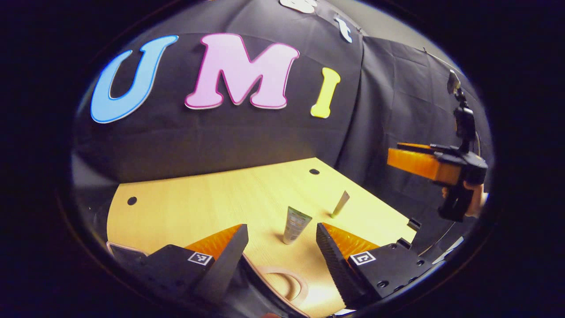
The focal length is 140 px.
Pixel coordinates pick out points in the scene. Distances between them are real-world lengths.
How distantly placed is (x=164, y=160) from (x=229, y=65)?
17.85 inches

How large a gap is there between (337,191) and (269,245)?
400 mm

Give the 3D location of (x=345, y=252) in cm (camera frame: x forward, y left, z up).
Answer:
(7.6, -4.7, -7.7)

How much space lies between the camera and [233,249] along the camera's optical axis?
91 millimetres

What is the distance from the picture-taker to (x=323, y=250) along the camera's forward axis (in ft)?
0.344

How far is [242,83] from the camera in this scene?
398mm

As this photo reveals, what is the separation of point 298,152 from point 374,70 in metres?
0.916

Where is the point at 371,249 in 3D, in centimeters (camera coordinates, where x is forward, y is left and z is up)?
(7.1, -6.8, -7.5)

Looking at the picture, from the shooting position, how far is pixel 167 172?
438 millimetres

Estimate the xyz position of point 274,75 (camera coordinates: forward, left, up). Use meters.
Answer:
(0.434, 0.027, 0.363)

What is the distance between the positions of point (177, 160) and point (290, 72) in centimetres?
59.2

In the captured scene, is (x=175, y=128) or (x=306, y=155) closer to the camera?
(x=175, y=128)

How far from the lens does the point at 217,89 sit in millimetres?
373

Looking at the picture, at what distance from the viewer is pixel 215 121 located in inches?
17.21

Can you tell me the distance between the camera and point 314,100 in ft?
1.975

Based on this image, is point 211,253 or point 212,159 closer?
point 211,253

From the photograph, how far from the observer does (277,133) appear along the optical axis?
1.983 ft

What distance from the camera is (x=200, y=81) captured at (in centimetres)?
32.0

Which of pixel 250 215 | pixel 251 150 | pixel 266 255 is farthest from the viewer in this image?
pixel 251 150

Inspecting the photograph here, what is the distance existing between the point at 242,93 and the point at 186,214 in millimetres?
495

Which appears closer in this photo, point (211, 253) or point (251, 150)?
point (211, 253)

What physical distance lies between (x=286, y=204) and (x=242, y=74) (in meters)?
0.531

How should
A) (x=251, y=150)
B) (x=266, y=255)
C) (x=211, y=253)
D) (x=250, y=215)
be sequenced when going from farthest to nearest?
(x=251, y=150) > (x=250, y=215) > (x=266, y=255) > (x=211, y=253)
